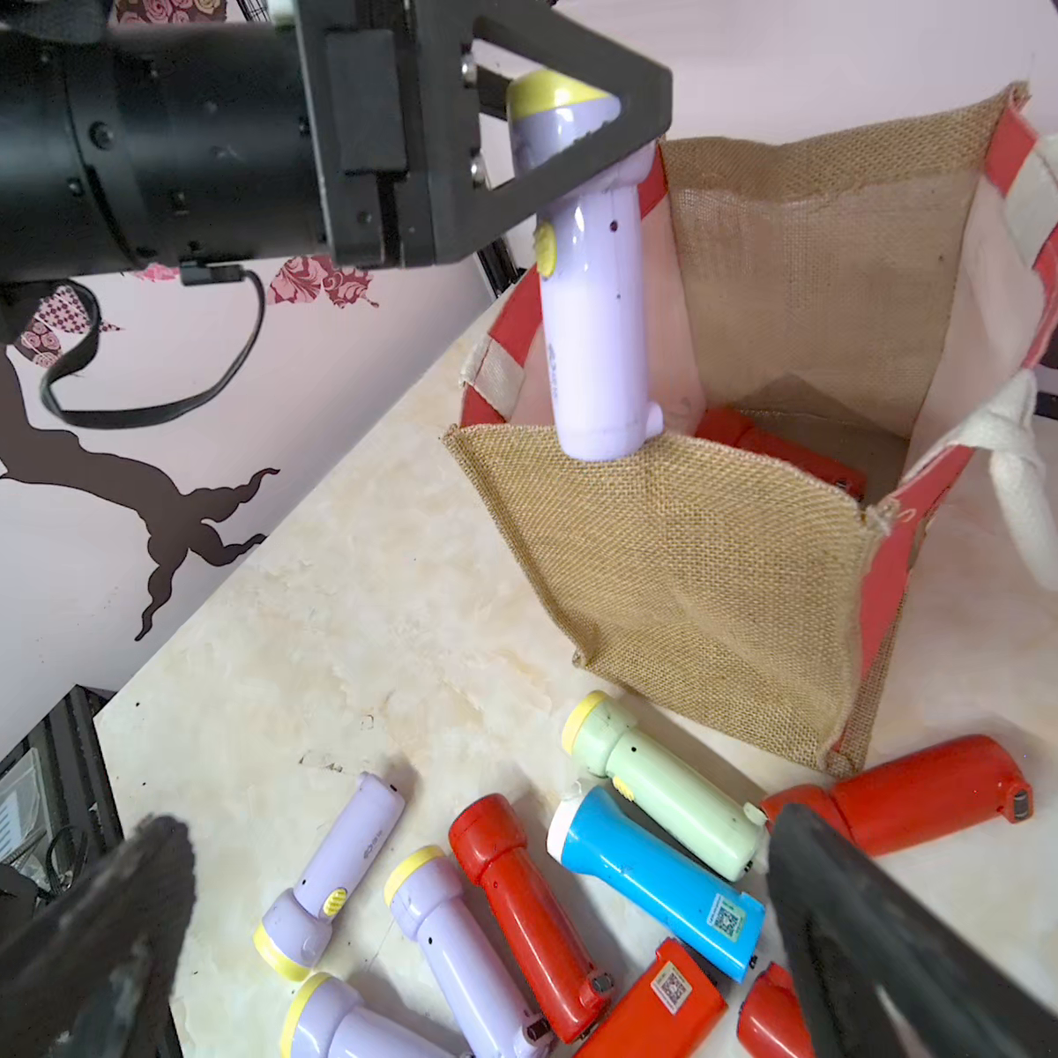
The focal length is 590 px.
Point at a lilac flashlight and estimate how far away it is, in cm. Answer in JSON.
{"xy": [480, 1011], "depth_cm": 32.6}
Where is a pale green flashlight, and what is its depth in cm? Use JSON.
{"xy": [721, 828], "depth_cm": 32.9}
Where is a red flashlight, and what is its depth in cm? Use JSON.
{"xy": [927, 795], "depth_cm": 30.0}
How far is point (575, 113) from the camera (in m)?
0.17
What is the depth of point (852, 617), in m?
0.23
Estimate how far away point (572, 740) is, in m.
0.39
